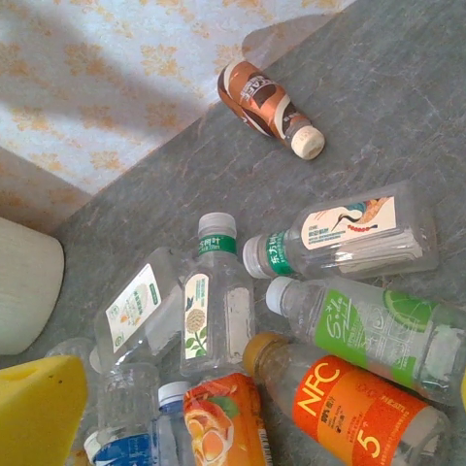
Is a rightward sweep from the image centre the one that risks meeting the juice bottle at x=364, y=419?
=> yes
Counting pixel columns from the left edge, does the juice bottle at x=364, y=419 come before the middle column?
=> no
